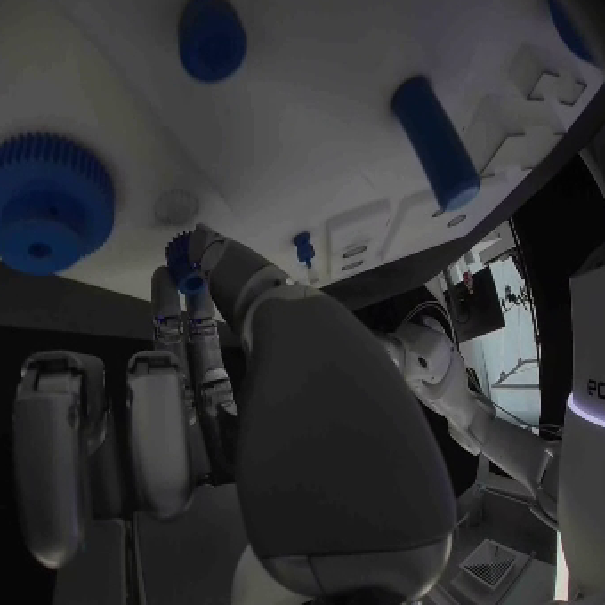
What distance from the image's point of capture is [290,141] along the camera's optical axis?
0.274ft

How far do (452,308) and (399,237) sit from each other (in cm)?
169.6

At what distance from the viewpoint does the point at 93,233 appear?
7.4 cm

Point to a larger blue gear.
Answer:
(43, 203)

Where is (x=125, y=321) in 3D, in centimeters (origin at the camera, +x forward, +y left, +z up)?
(20.6, 18.4, -1.2)

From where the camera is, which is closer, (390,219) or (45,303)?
(45,303)

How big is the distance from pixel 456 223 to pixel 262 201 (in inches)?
9.21

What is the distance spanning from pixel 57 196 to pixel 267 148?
0.251 feet

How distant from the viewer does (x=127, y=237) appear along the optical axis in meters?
0.105

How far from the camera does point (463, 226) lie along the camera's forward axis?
0.877ft

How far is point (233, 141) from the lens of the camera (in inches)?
2.93

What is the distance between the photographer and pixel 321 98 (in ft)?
0.231

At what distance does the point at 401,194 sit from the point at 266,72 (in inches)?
5.72

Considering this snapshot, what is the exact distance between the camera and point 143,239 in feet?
0.371

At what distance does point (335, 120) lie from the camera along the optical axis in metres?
0.080

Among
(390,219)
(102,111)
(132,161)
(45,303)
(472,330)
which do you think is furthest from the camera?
(472,330)

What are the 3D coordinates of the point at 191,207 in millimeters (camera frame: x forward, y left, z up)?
(111, 55, 40)

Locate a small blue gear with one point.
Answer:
(182, 244)

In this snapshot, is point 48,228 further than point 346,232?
No
